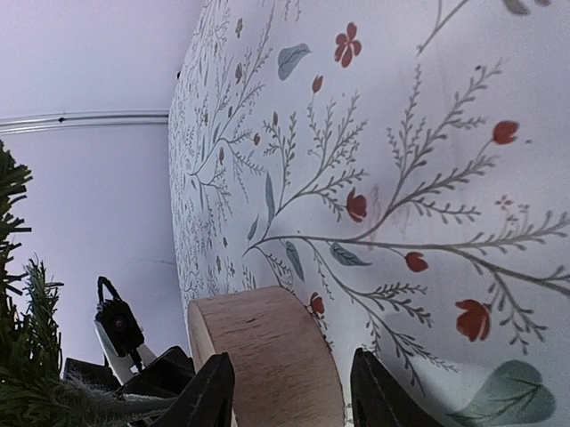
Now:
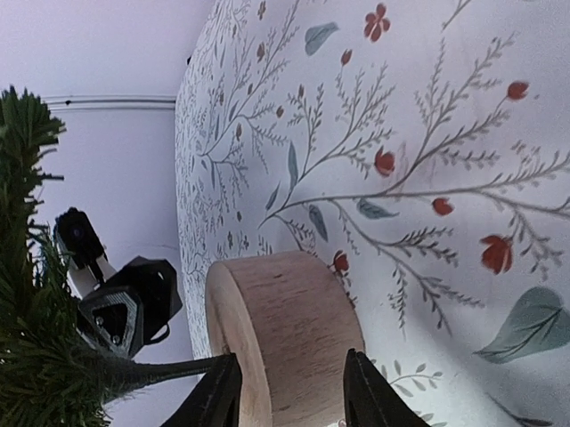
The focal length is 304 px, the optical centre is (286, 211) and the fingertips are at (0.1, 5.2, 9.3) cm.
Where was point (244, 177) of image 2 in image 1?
[228, 203]
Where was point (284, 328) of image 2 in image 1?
[255, 377]
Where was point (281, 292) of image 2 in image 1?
[254, 338]
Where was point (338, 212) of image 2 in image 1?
[313, 253]
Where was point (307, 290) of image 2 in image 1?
[281, 335]
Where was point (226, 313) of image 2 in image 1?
[204, 352]
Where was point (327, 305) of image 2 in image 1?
[302, 350]
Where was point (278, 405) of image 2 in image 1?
out of view
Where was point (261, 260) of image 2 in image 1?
[236, 300]
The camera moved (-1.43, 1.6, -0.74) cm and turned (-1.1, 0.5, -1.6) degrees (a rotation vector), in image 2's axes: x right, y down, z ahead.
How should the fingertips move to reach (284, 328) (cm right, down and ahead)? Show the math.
Same point in image 1: (255, 377)
Lens distortion: too large to triangulate
Depth by eye ≈ 12.0 cm
Right of the camera ≈ -0.1 cm
Down from the camera ≈ 4.9 cm
Offset = (right, down, depth) − fingertips = (-0.1, 4.9, 12.0) − (0.1, 5.2, 9.3) = (-0.2, -0.3, 2.7) cm
Between the fingers? no
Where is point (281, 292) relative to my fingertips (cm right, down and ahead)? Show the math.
Same point in image 1: (254, 338)
Lens distortion: too large to triangulate
Depth by eye ≈ 13.2 cm
Right of the camera = (x − centre x) × depth / focal length = (281 − 286) × 13.2 / 304 = -0.2 cm
Down from the camera = (y − centre y) × depth / focal length = (292 − 211) × 13.2 / 304 = 3.5 cm
Offset = (right, down, depth) − fingertips = (-0.2, 3.5, 13.2) − (0.1, 5.2, 9.3) = (-0.3, -1.7, 3.9) cm
Between the fingers? no
